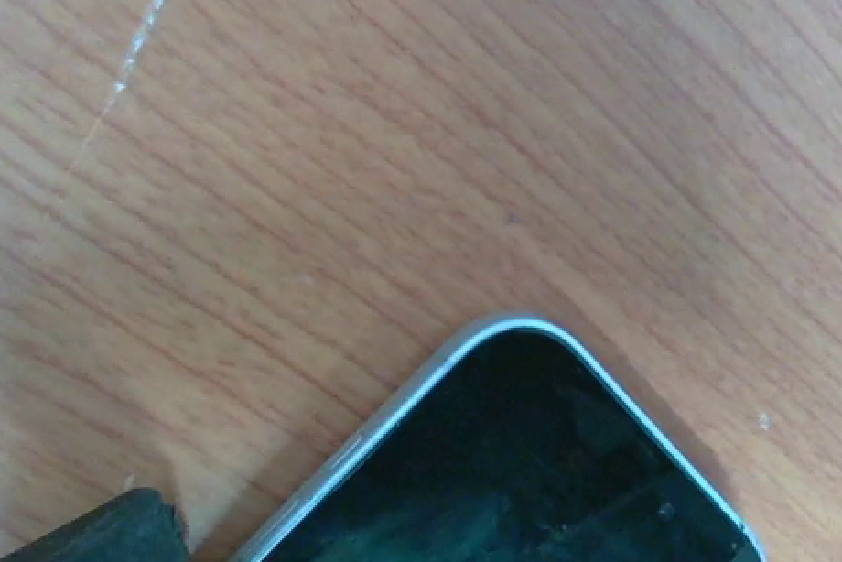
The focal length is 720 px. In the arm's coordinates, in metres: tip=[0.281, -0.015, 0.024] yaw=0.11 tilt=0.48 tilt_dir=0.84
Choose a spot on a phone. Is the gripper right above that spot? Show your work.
Phone: at (507, 542)
Where the gripper would land: (482, 494)
Error right in the picture ≈ 0.004 m
Error up in the picture ≈ -0.009 m
Picture right, in the arm's axes = (cos(yaw), sin(yaw)) = (cos(0.11), sin(0.11)) = (0.994, 0.110)
Picture up, in the arm's axes = (-sin(yaw), cos(yaw)) = (-0.110, 0.994)
Move = error right × picture right + error up × picture up = 0.004 × (0.994, 0.110) + (-0.009) × (-0.110, 0.994) = (0.005, -0.009) m
New position = tip + move = (0.281, -0.015) + (0.005, -0.009) = (0.286, -0.024) m
Length of the move = √(0.005² + (-0.009)²) = 0.010 m
Lined up (within 0.02 m)? 0.010 < 0.02, so yes
